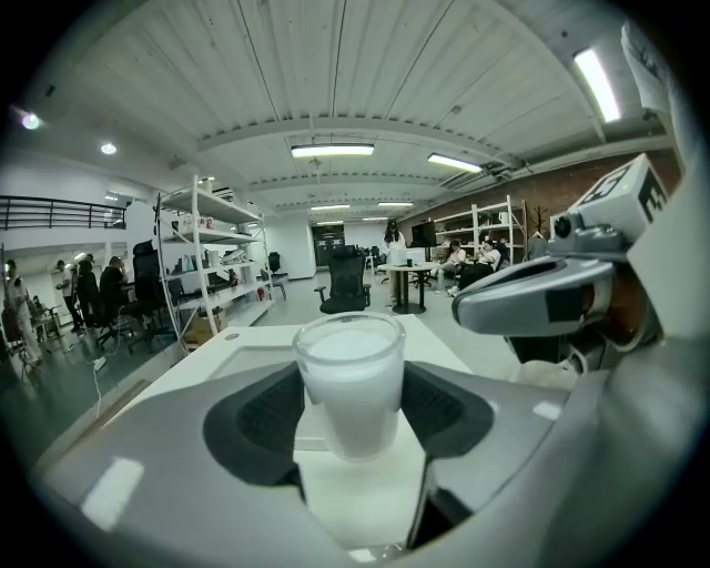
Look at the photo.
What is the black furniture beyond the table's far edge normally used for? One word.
Sitting
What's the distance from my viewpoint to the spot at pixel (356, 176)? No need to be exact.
3.4m
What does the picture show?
A robot gripper holds a clear cup of white contents over a white table in a large room with shelves, chairs and people in the background.
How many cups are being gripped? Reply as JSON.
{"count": 1}
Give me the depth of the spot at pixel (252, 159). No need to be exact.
2.2m
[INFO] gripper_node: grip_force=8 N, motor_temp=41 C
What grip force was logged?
8 N
